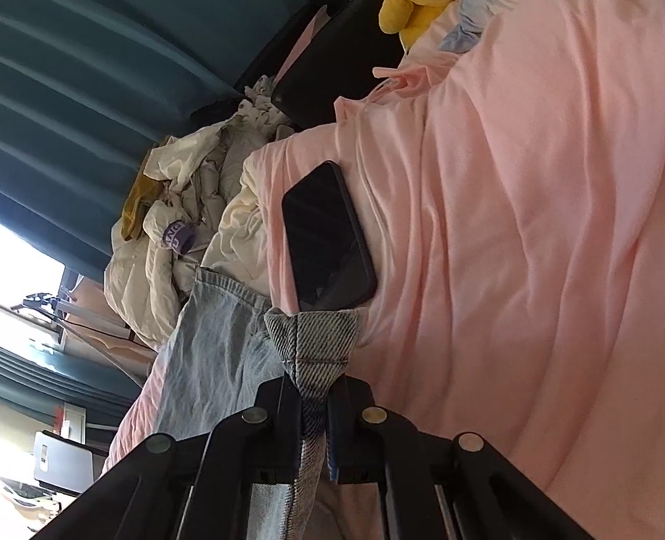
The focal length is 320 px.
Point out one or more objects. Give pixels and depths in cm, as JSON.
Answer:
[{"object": "pink sheet", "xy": [535, 234], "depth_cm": 15.1}, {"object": "black phone", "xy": [329, 239], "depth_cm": 26.2}]

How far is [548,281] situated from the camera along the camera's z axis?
13.9 centimetres

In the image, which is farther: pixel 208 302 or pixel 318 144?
pixel 208 302

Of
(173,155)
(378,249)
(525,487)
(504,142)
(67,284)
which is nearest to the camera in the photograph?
(525,487)

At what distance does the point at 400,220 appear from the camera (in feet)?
0.717

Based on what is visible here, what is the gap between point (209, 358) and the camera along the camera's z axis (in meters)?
0.372

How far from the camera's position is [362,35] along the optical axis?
1.931 ft

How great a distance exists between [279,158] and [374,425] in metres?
0.333

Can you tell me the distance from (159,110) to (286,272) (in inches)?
46.97

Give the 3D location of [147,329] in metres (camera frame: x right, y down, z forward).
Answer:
(-0.632, 0.208, 0.940)

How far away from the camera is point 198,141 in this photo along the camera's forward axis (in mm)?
782

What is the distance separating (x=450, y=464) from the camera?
2.52 inches

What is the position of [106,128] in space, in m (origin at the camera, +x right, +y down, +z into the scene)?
(-0.915, -0.588, 0.951)

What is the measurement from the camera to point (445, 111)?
211 millimetres

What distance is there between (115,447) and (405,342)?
2.630 feet

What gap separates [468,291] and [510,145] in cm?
9.5

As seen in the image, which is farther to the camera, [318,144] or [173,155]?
[173,155]

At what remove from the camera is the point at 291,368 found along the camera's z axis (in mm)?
101
